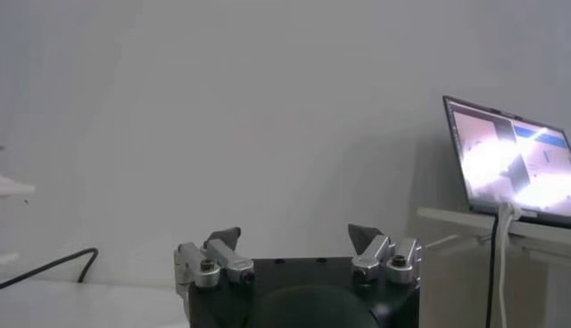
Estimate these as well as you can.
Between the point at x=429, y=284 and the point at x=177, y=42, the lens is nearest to the point at x=177, y=42.
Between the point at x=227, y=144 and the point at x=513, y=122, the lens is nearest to the point at x=227, y=144.
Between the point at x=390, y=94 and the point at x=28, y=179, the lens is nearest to the point at x=28, y=179.
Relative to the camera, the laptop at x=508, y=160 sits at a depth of 64.5 cm.
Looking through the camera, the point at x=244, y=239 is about 59.0 cm away.
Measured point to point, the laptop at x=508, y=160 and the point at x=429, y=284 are 32.9 cm apart.
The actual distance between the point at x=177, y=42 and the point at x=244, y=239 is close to 41.0 cm.
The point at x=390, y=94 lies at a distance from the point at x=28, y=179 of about 74.3 cm.
